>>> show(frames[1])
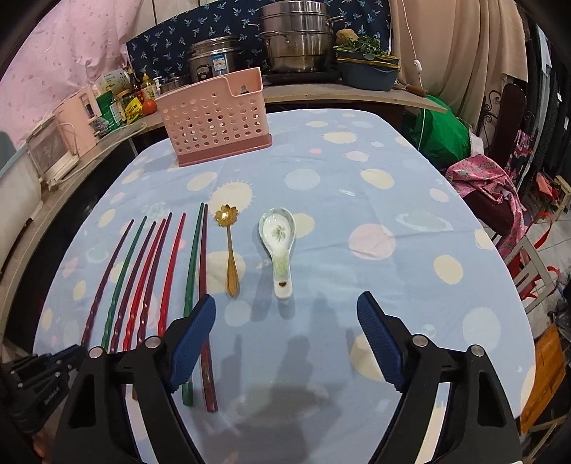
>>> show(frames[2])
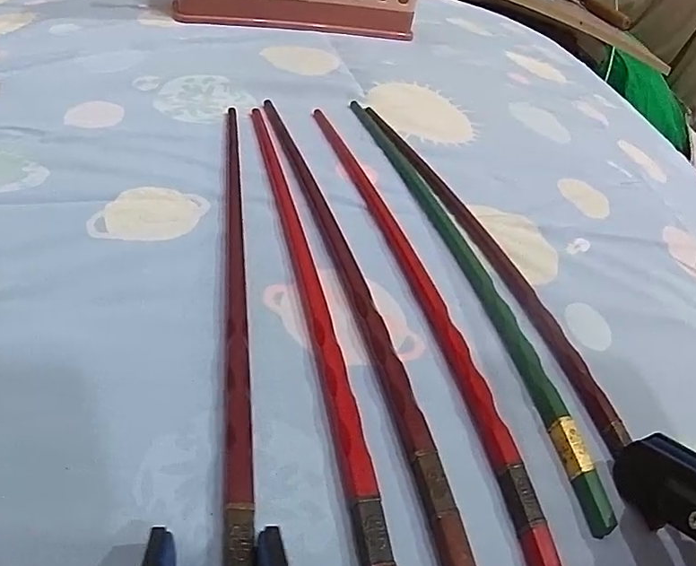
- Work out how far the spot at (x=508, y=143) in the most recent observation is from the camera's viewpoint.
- 31.4 cm.
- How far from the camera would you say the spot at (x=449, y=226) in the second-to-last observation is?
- 20.9 cm.
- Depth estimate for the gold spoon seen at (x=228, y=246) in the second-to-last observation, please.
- 22.7 cm.
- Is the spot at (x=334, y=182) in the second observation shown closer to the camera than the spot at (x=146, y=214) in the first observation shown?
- Yes.
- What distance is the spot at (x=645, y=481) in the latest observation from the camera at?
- 15.1 cm.
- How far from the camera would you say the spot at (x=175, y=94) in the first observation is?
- 26.9 cm.
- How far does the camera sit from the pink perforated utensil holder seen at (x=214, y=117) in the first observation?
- 31.5 cm.
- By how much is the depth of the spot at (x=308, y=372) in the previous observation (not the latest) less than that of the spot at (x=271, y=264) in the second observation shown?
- 5.0 cm.
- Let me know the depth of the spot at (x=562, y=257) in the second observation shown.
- 24.5 cm.
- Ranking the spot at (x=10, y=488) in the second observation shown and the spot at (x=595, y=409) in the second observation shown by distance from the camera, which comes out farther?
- The spot at (x=595, y=409) in the second observation shown.
